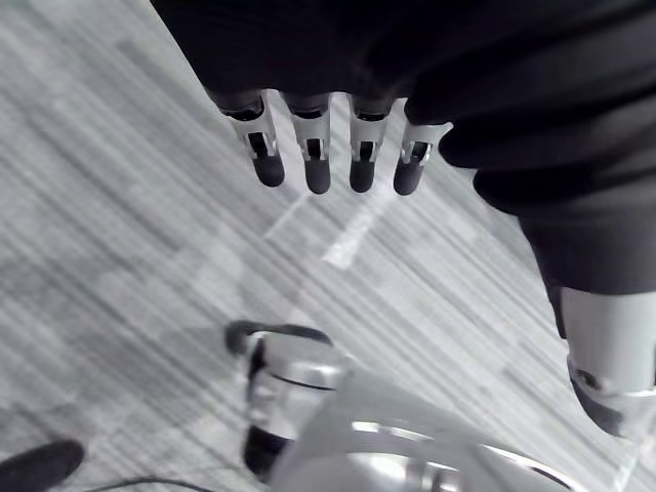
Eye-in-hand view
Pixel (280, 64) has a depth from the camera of 72 mm.
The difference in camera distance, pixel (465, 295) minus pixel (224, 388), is 130 mm.
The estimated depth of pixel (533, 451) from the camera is 633 mm.
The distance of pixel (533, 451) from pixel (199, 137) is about 909 mm.
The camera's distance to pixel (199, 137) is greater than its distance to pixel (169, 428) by 74 mm.
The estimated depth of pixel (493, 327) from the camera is 649 mm.
